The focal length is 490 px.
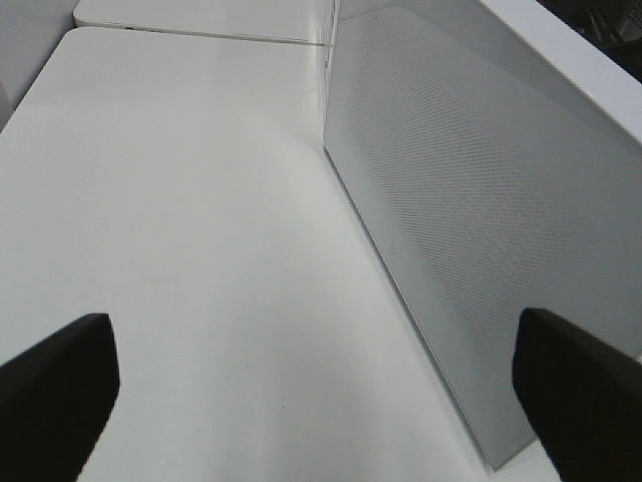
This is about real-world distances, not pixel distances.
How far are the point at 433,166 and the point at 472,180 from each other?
4.3 centimetres

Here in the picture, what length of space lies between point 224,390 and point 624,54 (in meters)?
0.44

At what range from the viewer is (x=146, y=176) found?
19.63 inches

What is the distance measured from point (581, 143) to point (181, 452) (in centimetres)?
30.0

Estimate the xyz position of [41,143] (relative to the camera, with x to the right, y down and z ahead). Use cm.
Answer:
(-28.7, -7.9, 51.7)

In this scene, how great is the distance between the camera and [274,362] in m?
0.38

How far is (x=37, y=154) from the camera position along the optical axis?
50.5 centimetres

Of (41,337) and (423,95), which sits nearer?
(423,95)

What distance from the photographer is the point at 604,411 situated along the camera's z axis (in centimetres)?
8.9

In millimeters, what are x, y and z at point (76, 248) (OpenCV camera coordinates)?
(-210, 25, 433)

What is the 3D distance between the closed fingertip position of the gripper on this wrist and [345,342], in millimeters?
282

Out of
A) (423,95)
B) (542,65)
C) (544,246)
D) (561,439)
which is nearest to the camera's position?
(561,439)

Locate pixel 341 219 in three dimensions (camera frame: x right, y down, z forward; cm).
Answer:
(2.2, 0.0, 48.1)

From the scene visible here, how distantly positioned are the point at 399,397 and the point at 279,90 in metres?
0.40

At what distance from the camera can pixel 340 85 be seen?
466mm

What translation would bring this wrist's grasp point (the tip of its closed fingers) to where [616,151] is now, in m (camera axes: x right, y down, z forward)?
(0.119, -0.059, 0.079)

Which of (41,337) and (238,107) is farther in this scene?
(238,107)

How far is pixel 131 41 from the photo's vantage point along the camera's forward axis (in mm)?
661

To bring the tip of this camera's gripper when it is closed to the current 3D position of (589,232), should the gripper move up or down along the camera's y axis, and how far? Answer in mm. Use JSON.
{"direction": "up", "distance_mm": 26}

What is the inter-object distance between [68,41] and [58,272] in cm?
37.6

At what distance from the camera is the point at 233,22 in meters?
0.72

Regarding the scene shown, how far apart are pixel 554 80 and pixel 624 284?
9.3 centimetres

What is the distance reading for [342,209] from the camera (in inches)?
19.29

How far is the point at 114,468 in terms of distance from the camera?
321 mm

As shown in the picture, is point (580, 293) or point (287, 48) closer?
point (580, 293)

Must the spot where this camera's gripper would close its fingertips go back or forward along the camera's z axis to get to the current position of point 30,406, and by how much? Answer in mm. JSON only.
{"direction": "back", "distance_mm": 34}

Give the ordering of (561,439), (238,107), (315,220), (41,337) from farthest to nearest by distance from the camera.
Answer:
1. (238,107)
2. (315,220)
3. (41,337)
4. (561,439)
